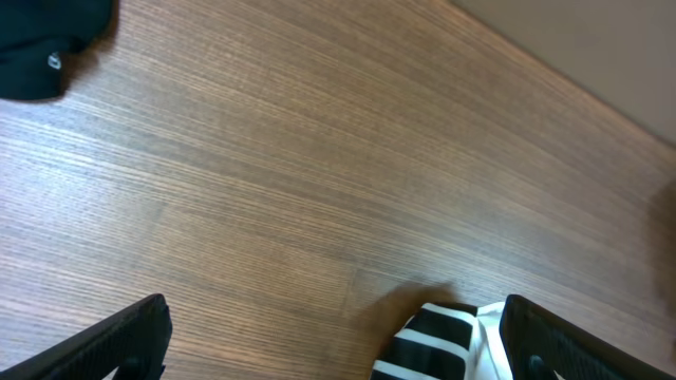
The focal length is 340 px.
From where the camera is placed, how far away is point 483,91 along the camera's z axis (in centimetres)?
36.0

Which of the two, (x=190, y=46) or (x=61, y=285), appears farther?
(x=190, y=46)

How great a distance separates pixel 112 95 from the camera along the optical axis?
0.25 metres

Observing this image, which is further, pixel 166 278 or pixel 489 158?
pixel 489 158

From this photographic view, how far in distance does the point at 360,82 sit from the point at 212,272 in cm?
20.6

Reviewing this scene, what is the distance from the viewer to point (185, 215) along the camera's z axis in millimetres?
259

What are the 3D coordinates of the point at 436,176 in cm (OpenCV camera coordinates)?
(9.5, -1.4, 33.5)

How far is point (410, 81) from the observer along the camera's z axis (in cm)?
33.1

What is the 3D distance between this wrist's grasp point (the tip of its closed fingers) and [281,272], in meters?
0.19

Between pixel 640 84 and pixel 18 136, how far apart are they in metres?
0.57

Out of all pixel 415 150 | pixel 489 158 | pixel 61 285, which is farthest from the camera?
pixel 489 158

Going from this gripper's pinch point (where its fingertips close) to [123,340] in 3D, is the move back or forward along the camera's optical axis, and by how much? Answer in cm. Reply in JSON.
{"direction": "back", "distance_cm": 2.0}

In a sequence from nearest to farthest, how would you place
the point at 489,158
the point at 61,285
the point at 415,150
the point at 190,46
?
the point at 61,285 < the point at 190,46 < the point at 415,150 < the point at 489,158

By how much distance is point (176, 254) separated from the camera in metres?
0.26

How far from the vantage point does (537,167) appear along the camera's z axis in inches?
14.93

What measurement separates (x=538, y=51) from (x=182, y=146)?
1.251 feet

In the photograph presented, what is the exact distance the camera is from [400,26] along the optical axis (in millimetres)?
330

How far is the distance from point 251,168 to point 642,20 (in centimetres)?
36.2

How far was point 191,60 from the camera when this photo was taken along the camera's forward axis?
26.6 cm

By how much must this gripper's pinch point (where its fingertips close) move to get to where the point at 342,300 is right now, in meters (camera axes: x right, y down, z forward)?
(0.004, 0.061, 0.201)

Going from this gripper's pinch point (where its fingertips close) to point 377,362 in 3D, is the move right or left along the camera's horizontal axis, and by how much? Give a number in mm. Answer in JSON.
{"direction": "right", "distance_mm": 33}

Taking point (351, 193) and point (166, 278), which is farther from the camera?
point (351, 193)

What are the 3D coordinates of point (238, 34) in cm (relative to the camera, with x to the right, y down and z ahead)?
(-8.2, -12.8, 27.9)

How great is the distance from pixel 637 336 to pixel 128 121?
1.961 feet

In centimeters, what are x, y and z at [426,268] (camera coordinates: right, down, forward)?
(8.3, 7.4, 32.5)

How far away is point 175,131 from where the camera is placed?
0.26 metres

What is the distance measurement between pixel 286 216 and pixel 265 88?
0.355 ft
